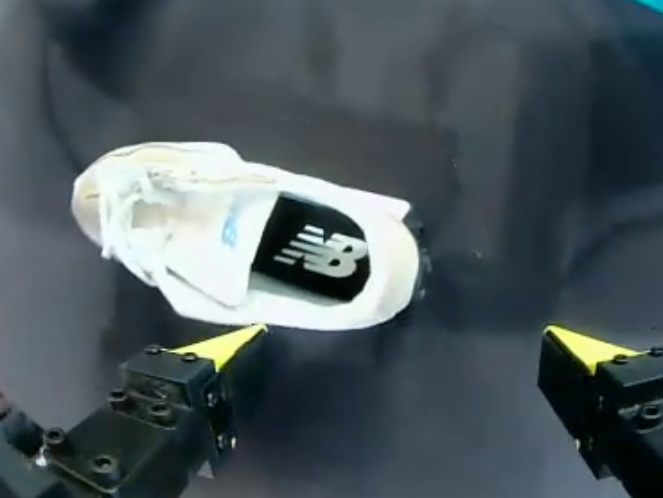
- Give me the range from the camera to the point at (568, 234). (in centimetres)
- The depth is 26.7 centimetres.
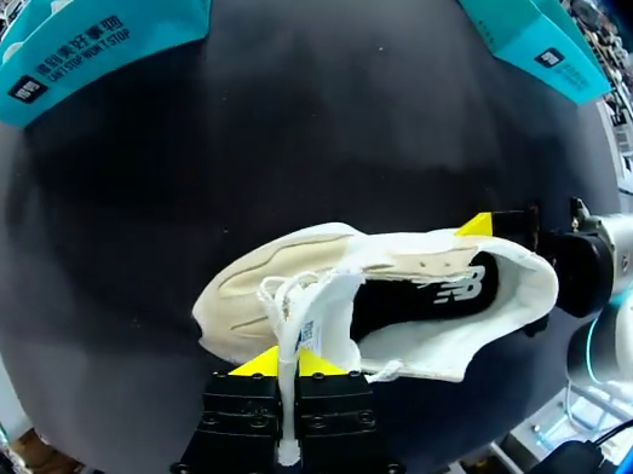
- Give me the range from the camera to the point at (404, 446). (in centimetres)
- The depth is 24.0 centimetres.
